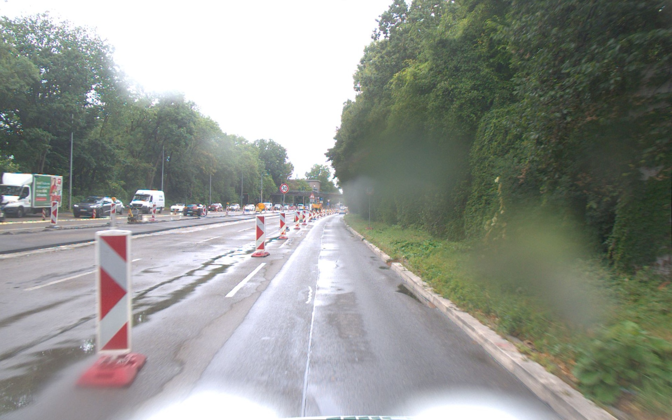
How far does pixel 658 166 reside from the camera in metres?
12.1

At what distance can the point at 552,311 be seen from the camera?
7309 millimetres

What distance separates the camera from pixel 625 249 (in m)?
12.2

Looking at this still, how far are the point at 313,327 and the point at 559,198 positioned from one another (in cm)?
1014

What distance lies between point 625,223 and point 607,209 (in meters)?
2.32

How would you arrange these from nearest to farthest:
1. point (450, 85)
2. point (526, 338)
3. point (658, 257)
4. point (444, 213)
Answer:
point (526, 338) → point (658, 257) → point (450, 85) → point (444, 213)

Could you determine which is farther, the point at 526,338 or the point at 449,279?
the point at 449,279

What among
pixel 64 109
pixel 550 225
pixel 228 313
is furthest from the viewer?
pixel 64 109

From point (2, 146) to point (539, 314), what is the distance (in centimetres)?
4891

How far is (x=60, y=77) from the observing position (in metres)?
45.8

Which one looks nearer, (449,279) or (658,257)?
(449,279)

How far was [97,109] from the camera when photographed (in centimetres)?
5488

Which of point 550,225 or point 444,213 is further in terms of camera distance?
point 444,213

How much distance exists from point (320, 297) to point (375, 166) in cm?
4508

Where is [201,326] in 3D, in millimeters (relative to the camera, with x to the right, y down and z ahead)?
(-1773, 1456, 7179)

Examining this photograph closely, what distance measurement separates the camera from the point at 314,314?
8217 mm

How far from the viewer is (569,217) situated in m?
14.5

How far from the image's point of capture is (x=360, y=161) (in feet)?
181

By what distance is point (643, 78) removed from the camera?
12.2 meters

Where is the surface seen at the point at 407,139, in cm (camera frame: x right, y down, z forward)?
(268, -257, 2286)

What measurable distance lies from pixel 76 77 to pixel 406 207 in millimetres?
30066

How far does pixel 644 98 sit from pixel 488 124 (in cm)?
702

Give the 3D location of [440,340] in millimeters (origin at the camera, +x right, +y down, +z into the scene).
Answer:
(1172, 1507, 6698)
